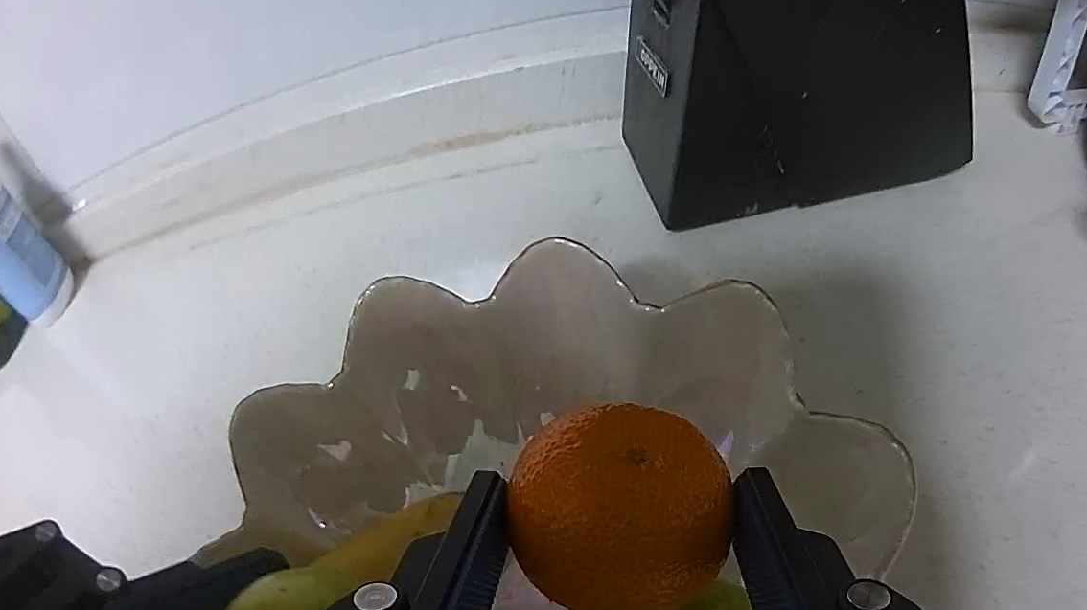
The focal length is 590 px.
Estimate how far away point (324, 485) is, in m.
0.168
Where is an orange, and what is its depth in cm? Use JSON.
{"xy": [618, 509], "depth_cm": 10.1}
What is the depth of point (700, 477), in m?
0.108
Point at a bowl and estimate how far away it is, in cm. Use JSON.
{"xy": [443, 385], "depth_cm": 18.8}
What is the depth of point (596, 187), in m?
0.292
